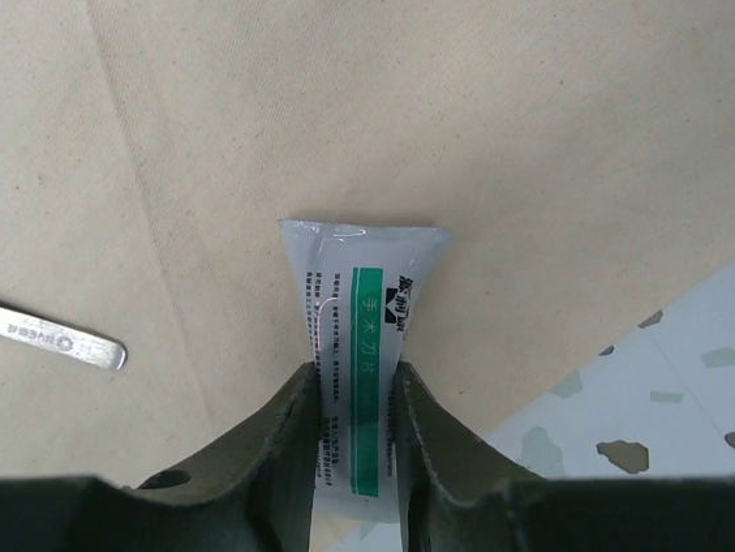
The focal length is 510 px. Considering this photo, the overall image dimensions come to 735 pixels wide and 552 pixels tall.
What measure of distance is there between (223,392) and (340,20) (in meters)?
0.111

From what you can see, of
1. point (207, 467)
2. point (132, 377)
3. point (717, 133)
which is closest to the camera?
point (207, 467)

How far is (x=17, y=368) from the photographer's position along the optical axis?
0.526ft

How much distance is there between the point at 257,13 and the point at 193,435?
12.5 centimetres

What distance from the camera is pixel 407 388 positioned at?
11.7 cm

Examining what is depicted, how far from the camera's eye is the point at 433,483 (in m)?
0.065

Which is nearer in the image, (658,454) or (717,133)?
(717,133)

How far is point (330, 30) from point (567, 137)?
67 millimetres

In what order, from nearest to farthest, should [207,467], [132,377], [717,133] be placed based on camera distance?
[207,467]
[717,133]
[132,377]

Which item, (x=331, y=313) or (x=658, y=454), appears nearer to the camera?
(x=331, y=313)

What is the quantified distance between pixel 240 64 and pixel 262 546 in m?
0.112

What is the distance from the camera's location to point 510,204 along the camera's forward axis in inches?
5.43

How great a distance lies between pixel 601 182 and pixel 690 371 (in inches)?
2.67

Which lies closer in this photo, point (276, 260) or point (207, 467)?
point (207, 467)

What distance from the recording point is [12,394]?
0.163m

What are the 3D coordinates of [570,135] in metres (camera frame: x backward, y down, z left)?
(-0.132, -0.037, -0.053)

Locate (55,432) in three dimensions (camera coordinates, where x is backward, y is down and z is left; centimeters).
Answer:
(-16.6, 5.1, 10.1)

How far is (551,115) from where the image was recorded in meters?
0.131

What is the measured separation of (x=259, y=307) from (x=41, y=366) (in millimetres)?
73

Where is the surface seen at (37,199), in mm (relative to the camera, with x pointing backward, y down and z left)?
(-145, -22, 92)

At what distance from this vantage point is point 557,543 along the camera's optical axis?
0.030 meters

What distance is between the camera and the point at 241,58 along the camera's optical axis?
5.18 inches

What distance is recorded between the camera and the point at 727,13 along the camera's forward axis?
4.81 inches
